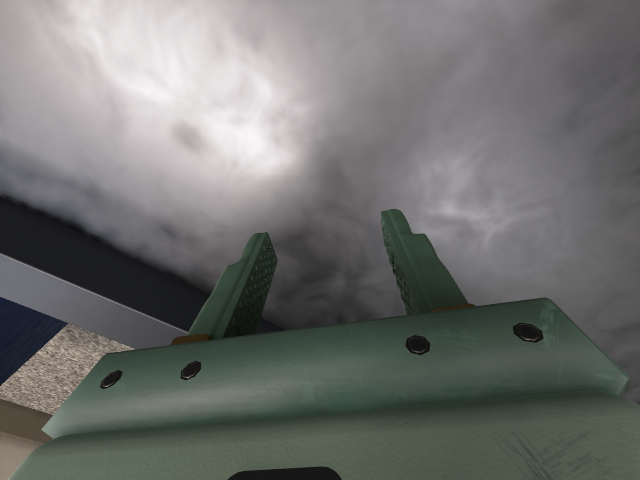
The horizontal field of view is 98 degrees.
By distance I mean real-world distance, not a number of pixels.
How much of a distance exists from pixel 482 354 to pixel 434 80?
0.23 meters

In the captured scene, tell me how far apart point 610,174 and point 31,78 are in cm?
50.0

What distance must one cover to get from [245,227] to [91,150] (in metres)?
0.15

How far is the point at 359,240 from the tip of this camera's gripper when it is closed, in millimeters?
142

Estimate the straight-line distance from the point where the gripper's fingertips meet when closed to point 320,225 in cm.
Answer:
13.1

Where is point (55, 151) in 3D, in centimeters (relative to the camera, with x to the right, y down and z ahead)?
(-24.4, -8.2, 25.5)

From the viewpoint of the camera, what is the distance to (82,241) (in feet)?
0.96

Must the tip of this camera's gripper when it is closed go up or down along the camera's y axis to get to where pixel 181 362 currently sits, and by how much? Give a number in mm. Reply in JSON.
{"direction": "down", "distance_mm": 31}

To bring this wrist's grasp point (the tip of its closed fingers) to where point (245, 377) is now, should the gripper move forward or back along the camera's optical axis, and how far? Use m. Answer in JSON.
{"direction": "back", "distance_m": 0.094}

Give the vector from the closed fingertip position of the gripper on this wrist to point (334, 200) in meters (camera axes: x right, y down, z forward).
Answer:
(0.011, -0.037, 0.116)

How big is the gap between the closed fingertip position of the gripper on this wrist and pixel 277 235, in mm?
146

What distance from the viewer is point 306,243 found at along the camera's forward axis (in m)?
0.29

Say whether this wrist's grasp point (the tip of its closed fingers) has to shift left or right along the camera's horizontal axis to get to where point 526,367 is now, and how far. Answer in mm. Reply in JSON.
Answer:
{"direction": "right", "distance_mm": 32}

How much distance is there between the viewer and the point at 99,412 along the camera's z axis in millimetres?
58

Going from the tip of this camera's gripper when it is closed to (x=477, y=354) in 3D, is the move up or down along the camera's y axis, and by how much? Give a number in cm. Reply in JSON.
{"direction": "down", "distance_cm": 2.3}

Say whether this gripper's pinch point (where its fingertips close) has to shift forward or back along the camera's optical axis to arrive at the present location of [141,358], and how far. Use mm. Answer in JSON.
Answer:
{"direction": "back", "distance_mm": 83}

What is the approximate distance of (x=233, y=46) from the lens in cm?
21.0

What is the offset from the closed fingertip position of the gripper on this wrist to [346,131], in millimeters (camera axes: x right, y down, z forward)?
(19, -91, 84)

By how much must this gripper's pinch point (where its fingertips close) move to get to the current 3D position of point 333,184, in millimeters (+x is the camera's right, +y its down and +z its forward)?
(9, -51, 108)

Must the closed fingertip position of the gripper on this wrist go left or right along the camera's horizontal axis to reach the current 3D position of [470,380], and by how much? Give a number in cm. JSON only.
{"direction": "right", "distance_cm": 2.3}
